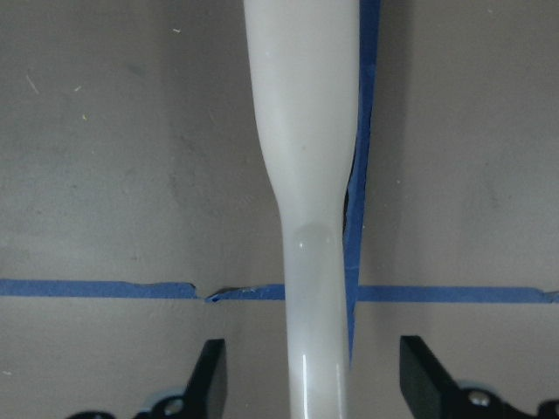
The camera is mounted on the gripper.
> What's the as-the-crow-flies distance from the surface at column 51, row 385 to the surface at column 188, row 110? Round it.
7 in
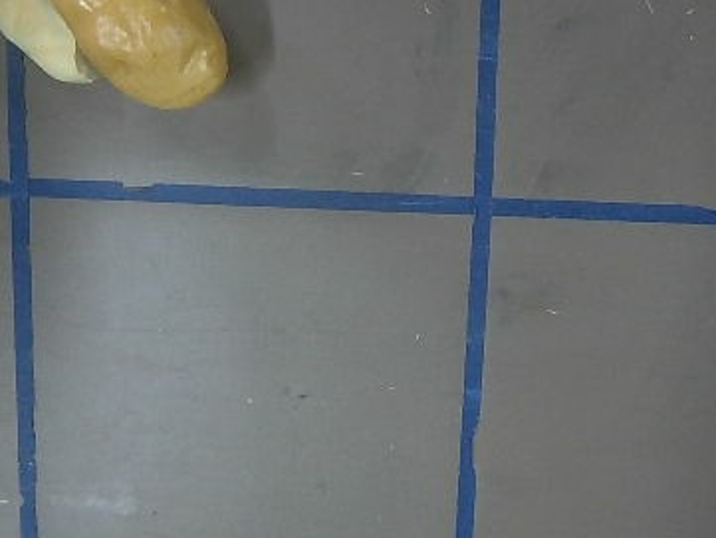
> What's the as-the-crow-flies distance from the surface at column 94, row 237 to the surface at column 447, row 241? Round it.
7 in
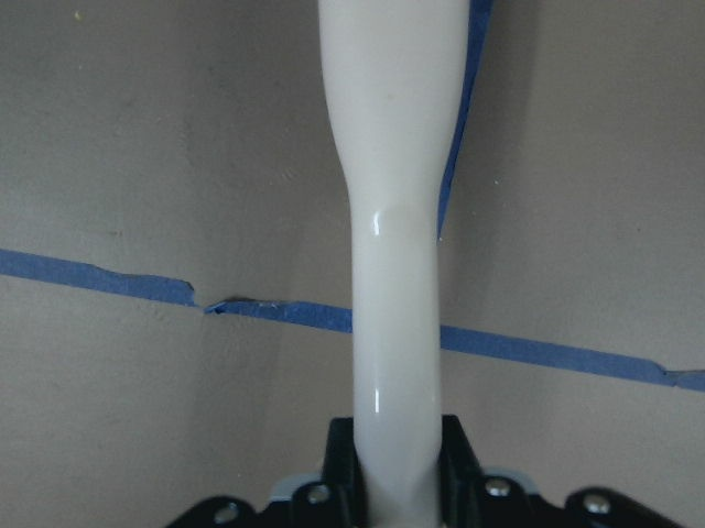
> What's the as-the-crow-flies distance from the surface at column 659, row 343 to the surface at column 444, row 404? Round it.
4 in
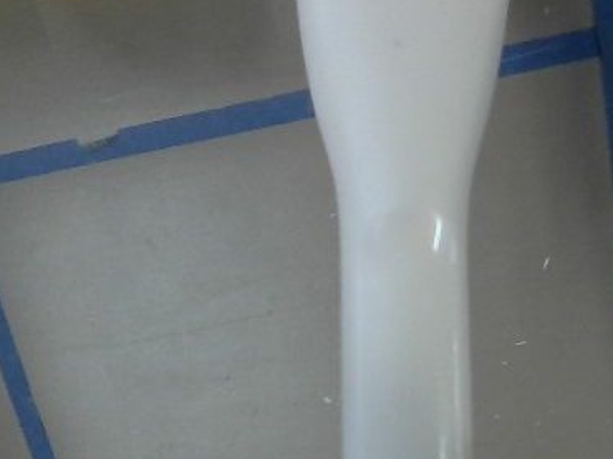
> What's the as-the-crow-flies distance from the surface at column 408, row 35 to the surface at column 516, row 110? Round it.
6 in
